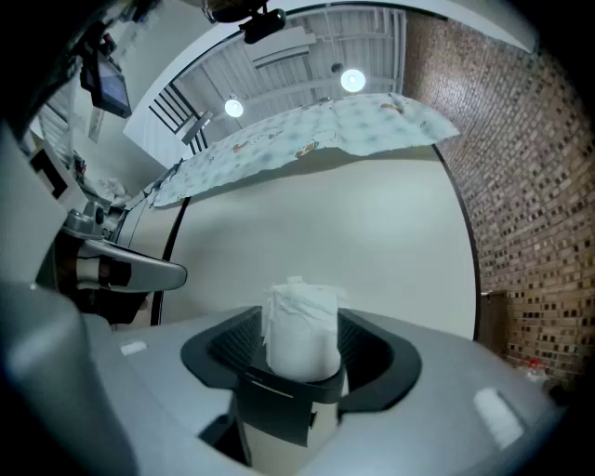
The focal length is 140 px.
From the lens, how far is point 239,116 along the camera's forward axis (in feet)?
9.639

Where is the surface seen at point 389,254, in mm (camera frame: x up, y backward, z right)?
(-28, -199, 145)

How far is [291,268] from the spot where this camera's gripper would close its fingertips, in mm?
145

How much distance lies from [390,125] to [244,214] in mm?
451

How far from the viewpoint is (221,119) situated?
2.877 metres

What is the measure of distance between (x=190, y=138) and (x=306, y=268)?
3.691 m

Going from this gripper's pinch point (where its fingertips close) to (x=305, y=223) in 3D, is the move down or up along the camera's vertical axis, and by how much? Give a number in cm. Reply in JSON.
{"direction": "up", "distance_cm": 7.9}

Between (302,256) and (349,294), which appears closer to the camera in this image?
(349,294)

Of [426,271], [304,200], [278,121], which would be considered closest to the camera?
[426,271]

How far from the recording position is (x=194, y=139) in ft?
7.777

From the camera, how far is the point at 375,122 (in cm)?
30.1

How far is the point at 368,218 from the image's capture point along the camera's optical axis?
0.232 metres

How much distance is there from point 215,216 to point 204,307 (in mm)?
268

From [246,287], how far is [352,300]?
0.666 feet

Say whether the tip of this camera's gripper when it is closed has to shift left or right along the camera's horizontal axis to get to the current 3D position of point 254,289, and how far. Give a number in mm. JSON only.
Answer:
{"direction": "left", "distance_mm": 80}

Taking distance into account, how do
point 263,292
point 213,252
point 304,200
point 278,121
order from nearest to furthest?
point 263,292 → point 304,200 → point 213,252 → point 278,121

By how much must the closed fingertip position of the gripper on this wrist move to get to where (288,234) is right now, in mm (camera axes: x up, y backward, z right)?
(57, -172, -12)

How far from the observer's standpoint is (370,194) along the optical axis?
0.246 meters

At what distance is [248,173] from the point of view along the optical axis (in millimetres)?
374

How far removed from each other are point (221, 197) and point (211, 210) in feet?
0.185

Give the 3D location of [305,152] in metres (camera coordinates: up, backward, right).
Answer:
(0.195, -0.294, 0.017)

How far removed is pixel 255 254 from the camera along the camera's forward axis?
0.291 m

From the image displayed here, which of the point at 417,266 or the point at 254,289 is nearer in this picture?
the point at 417,266

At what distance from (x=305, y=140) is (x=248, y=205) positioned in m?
0.234

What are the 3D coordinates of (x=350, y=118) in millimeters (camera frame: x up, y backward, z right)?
(368, -345, 162)

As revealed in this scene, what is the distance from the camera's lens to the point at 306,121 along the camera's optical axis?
1.322ft

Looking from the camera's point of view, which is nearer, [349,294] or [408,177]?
[349,294]
